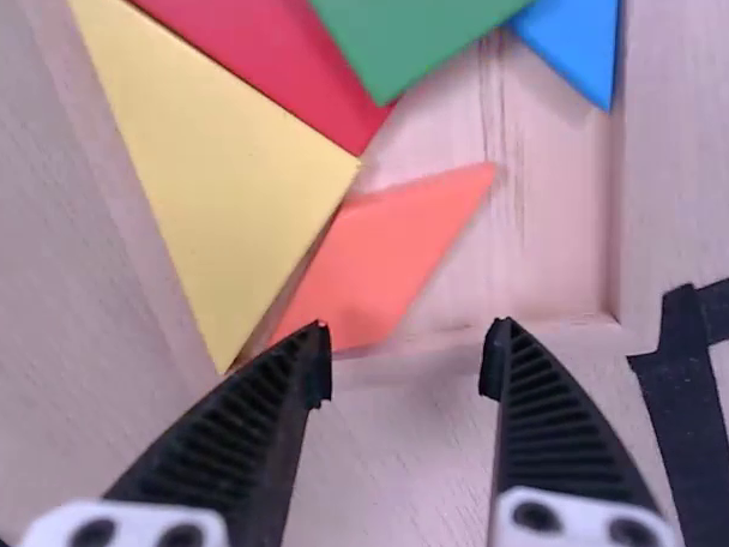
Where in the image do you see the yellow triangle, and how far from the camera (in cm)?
(212, 169), 11.8 cm

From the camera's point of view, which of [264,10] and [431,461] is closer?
[264,10]

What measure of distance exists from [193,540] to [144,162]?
79mm

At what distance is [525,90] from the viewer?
0.375 feet

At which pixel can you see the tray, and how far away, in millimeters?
(549,227), 128 millimeters

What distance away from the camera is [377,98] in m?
0.106

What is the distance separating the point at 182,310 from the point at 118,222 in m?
0.026

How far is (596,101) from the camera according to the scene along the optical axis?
0.370ft

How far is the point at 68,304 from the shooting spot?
0.457ft

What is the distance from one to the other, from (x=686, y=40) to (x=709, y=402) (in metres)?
0.098

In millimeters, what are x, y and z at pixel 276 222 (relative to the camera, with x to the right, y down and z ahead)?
(-20, -12, 123)

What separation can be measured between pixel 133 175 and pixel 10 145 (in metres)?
0.028

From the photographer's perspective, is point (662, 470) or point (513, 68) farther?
point (662, 470)

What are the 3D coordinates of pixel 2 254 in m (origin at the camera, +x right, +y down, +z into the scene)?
(-0.088, -0.005, 0.133)

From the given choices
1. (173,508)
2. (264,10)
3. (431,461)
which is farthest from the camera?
(431,461)

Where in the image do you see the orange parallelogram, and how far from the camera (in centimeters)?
(386, 258), 12.7 centimeters

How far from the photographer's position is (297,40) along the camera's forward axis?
0.107 m

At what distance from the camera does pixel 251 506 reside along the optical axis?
0.083 m

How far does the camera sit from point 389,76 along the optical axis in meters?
0.104

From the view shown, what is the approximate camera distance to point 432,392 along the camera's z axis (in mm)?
152
